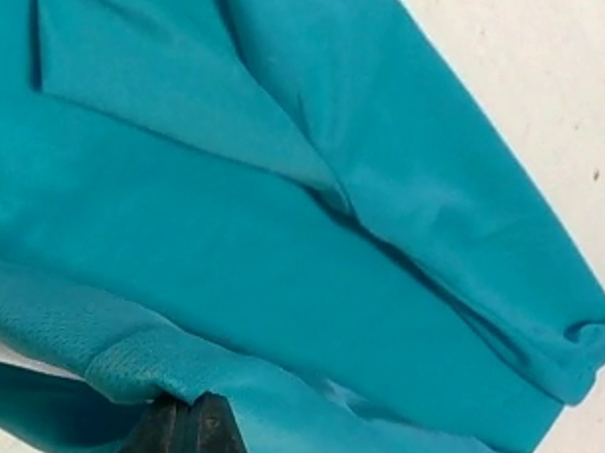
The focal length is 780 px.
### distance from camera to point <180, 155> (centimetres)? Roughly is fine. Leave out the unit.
30

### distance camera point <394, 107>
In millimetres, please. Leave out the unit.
360

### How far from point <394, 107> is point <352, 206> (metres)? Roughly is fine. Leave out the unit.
0.05

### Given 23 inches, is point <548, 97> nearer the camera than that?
Yes.

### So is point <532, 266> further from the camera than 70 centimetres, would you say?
No.

